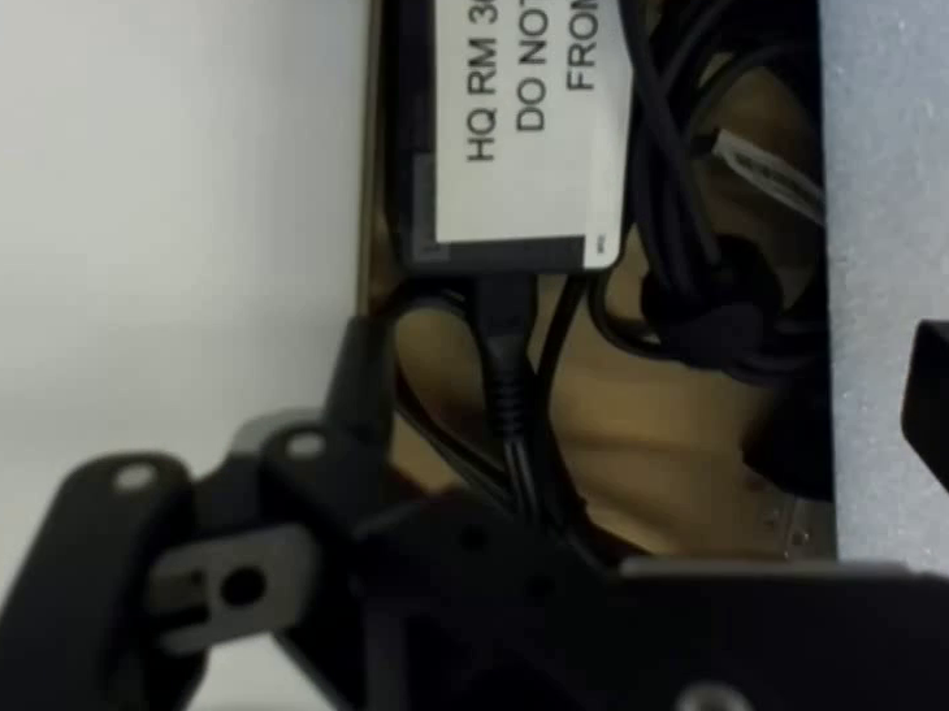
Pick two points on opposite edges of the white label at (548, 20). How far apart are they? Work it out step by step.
Actual span ~ 3.6 cm
Edge pixels: (434, 20), (619, 20)
Span in the image = 619 - 434 = 185 px
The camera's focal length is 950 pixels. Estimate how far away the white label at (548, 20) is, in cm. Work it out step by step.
Distance from the camera = focal length * actual span / span in the image = 950 * 3.6 / 185 = 18.5 cm
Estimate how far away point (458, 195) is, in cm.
19.6
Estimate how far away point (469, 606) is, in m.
0.08
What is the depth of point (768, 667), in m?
0.08
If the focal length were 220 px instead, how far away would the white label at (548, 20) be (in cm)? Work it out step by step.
Distance from the camera = focal length * actual span / span in the image = 220 * 3.6 / 185 = 4.3 cm
